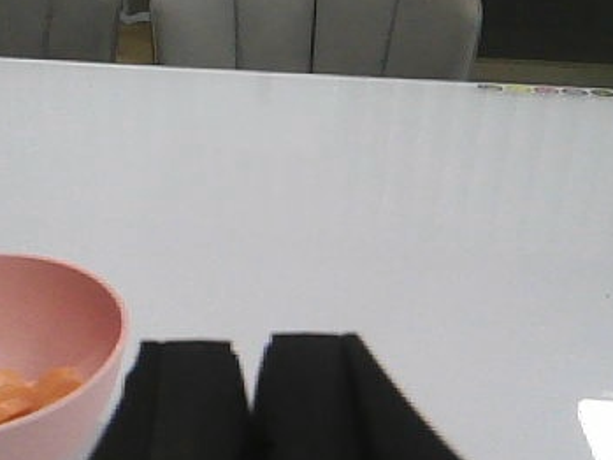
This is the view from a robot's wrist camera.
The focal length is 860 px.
(1) How much farther from the viewer is pixel column 334, row 125 than pixel column 540, row 353? I need it in centimetres.
Solution: 29.6
(2) Looking at this photo, what's the depth of pixel column 584, row 432? I need it in centimetres.
Solution: 42.7
(3) How far does the camera sit from pixel column 461, row 93? I need it in centimetres.
Solution: 87.6
(4) Estimate the distance between the camera and pixel column 267, row 4. I need it in centimetres.
Solution: 130.9
(5) Distance of pixel column 218, row 0 from the lens? I need it in centimetres.
Solution: 127.1
